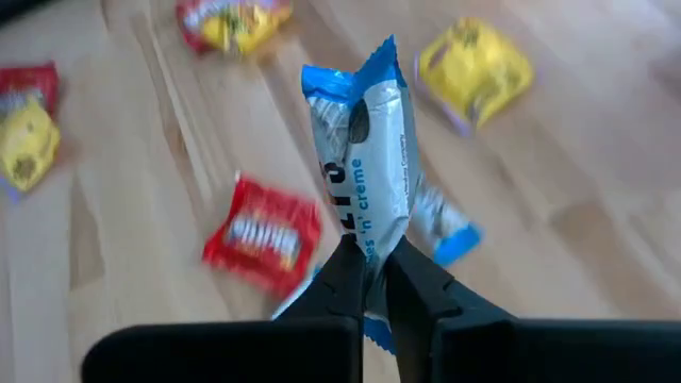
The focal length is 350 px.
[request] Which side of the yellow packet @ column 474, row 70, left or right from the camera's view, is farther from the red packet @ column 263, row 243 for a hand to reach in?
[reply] right
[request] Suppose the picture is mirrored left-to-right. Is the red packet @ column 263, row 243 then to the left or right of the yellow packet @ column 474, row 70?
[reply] right
